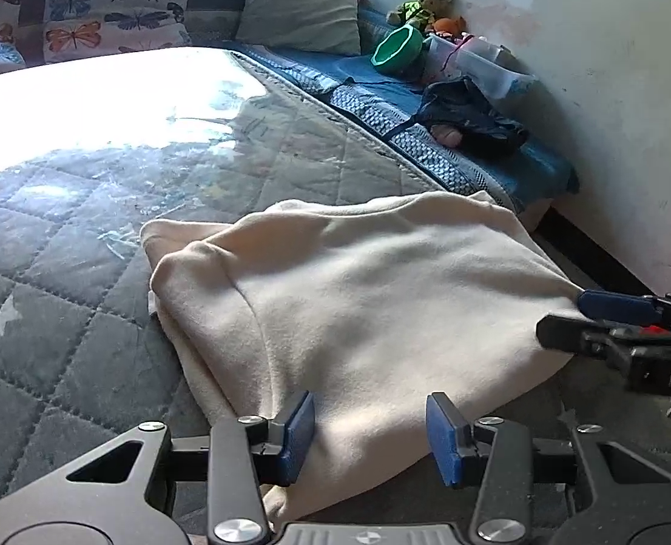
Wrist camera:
Let me know the depth of the spot at column 474, row 494. Use centimeters. 17.6 centimeters.
i need the depth for the cream garment located at column 368, row 303
Use centimeters. 22.2 centimeters.
Estimate depth: the spot at column 244, row 116. Use centimeters. 40.7 centimeters.
In this photo, does the spot at column 631, row 6 lie less than 50 centimeters from the point the shot was taken from? (yes/no) No.
camera to the spot at column 467, row 52 distance pls
Use centimeters. 158.1 centimeters.
Depth to the spot at column 381, row 299, please. Use centimeters. 22.8 centimeters.
